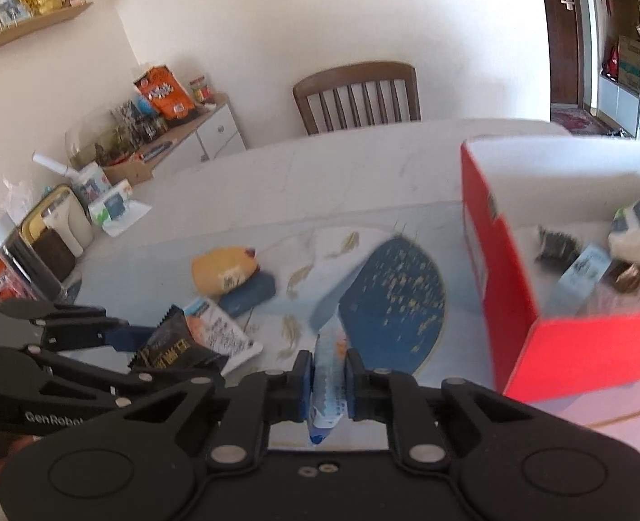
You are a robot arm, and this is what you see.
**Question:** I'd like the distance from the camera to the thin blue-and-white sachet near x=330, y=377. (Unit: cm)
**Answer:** Approximately 11.3 centimeters

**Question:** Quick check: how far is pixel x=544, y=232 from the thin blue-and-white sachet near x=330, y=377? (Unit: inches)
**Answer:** Approximately 11.6 inches

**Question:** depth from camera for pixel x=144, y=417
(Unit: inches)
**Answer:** Approximately 2.7 inches

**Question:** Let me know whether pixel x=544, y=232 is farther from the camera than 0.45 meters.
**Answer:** No

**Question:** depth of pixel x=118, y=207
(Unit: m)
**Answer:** Approximately 0.651 meters

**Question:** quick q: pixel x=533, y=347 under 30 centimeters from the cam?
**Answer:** Yes

